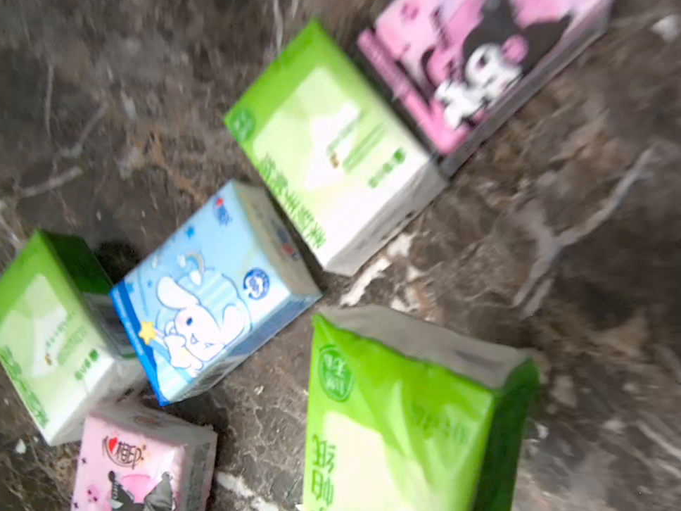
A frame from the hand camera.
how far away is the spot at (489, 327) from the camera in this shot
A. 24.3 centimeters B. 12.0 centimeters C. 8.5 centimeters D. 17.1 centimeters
D. 17.1 centimeters

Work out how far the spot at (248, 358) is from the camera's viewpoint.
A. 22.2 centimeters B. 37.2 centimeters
A. 22.2 centimeters

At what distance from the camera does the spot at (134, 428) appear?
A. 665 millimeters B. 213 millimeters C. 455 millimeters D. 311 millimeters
B. 213 millimeters

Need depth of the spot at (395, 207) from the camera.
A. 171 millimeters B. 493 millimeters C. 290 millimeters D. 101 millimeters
A. 171 millimeters

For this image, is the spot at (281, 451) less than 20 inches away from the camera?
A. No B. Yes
B. Yes

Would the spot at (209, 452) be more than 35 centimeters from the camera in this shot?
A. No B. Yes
A. No

